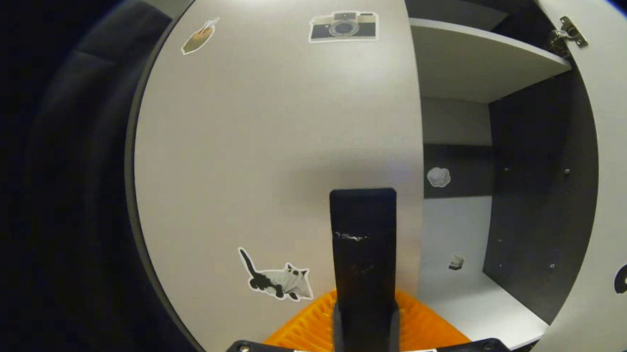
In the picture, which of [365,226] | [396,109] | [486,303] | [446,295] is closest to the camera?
[365,226]

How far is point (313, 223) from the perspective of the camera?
0.430 feet

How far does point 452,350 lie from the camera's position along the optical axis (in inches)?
1.87

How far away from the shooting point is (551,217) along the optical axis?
177mm

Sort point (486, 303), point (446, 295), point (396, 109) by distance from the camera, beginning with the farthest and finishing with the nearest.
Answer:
1. point (446, 295)
2. point (486, 303)
3. point (396, 109)

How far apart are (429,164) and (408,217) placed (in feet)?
0.978

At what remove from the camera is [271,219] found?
13.6 centimetres

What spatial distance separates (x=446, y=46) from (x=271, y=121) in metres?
0.198

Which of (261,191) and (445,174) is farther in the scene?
(445,174)

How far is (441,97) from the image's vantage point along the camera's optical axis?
0.345 m

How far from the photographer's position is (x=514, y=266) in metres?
0.249

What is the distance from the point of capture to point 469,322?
0.712 ft

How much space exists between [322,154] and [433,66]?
224 millimetres

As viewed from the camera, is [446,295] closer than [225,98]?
No

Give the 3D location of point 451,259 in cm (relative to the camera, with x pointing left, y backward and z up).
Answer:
(-27.9, -38.2, -19.8)

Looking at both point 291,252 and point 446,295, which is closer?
point 291,252

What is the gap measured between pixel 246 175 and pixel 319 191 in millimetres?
47

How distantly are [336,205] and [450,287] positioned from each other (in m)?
0.425

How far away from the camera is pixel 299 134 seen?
13.1 cm

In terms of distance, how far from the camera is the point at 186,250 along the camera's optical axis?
153 mm

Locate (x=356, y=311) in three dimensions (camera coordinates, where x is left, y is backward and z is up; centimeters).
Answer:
(-1.8, -9.6, -7.8)

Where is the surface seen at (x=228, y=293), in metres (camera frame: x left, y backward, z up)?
(0.072, -0.148, -0.100)

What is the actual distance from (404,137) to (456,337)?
0.122 m
